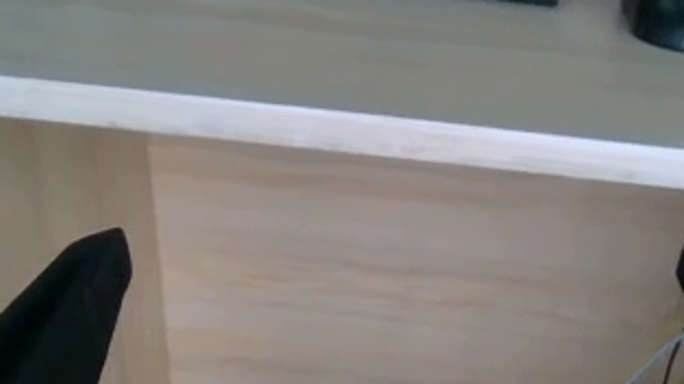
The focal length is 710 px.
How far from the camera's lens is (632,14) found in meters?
0.444

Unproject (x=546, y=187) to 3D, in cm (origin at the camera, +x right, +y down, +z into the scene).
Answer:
(24.7, -0.3, 85.1)

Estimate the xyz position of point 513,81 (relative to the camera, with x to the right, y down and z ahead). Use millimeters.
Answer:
(84, -53, 353)

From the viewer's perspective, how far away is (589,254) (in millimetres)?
895

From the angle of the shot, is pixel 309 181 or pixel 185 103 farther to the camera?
pixel 309 181

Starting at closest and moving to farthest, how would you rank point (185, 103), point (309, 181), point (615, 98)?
point (185, 103) → point (615, 98) → point (309, 181)

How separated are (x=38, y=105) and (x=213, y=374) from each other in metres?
0.789

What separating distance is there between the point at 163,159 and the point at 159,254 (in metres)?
0.140

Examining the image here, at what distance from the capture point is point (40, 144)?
592 mm

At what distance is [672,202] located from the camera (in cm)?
85.0

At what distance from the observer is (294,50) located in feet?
1.196

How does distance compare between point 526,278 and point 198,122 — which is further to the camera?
point 526,278

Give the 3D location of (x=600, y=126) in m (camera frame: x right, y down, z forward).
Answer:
(0.114, -0.028, 0.311)

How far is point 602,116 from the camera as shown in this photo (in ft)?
1.063

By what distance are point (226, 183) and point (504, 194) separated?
0.338m

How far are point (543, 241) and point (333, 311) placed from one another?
296 millimetres

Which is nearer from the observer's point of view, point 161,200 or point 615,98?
point 615,98

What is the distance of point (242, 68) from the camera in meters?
0.338

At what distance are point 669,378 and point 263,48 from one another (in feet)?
2.765

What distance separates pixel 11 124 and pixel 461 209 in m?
0.518

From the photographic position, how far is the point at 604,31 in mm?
437

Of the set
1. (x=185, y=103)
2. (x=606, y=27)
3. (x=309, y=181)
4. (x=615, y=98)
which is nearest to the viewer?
(x=185, y=103)

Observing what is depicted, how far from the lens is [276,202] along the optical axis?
2.872ft
